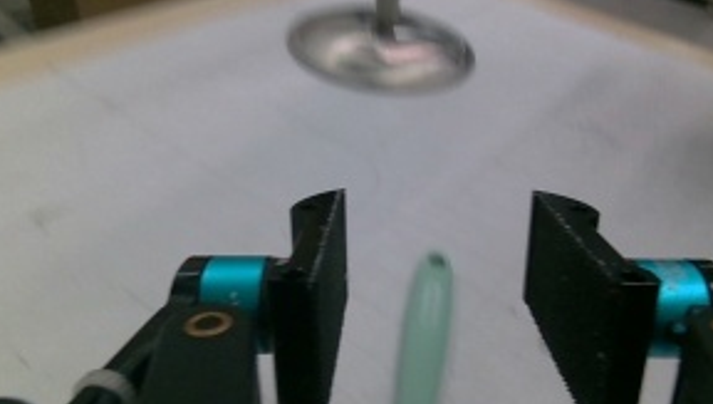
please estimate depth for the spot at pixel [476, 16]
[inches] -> Approx. 19.9 in.
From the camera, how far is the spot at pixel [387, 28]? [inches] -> Approx. 16.3 in.
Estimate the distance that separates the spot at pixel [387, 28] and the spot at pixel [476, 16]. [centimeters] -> Approx. 13.6 cm.
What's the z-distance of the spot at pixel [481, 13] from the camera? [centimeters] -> Approx. 51.2 cm.
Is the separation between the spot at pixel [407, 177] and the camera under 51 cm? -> Yes.
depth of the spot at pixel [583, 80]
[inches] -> Approx. 16.6 in.
